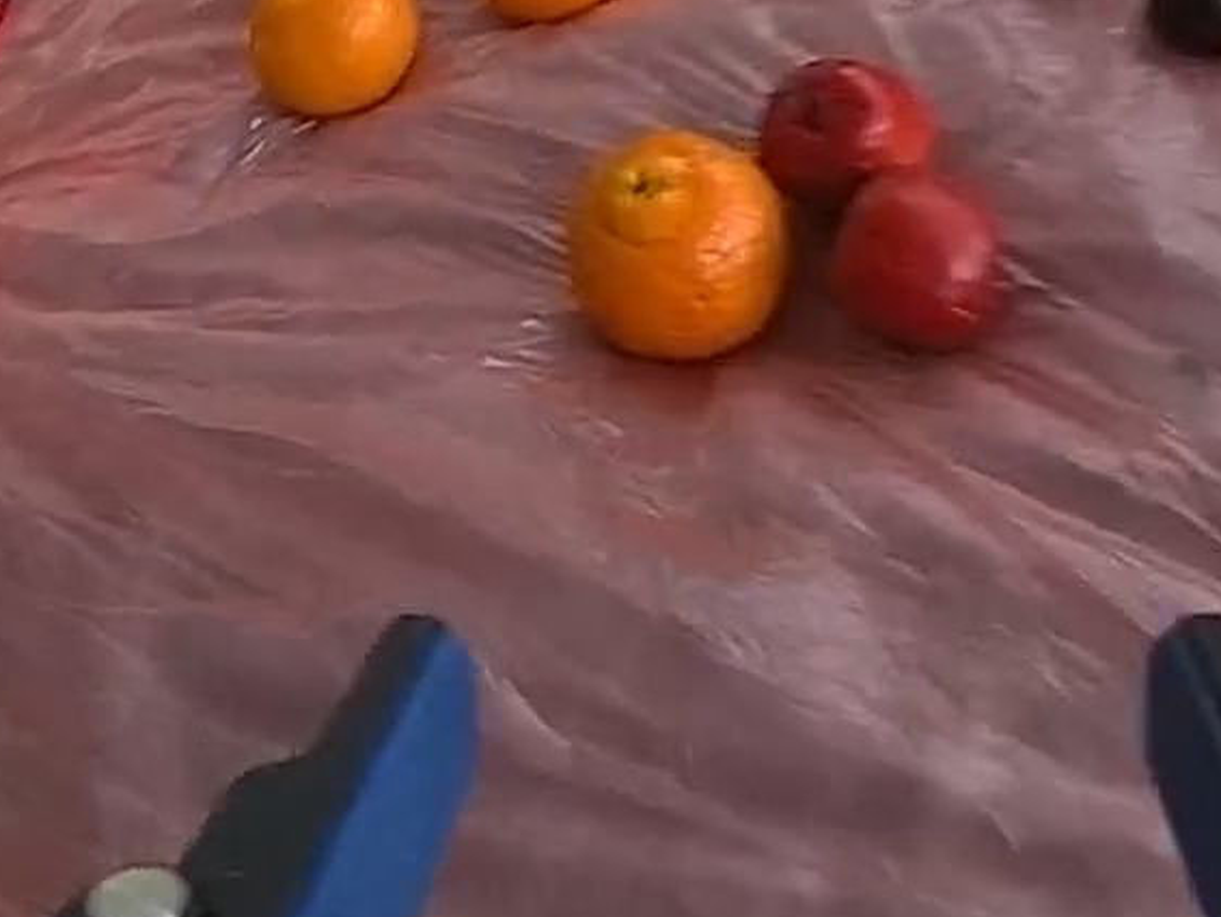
Prompt: From which side of the photo should a sideways-moving cover start so that the red fruit at (913, 270) stays visible longer than the orange fruit at (674, 221), right or left?
Response: left

Prompt: From the camera, which is not to the left of the other, the orange fruit at (674, 221) or the red fruit at (913, 270)?
Response: the red fruit

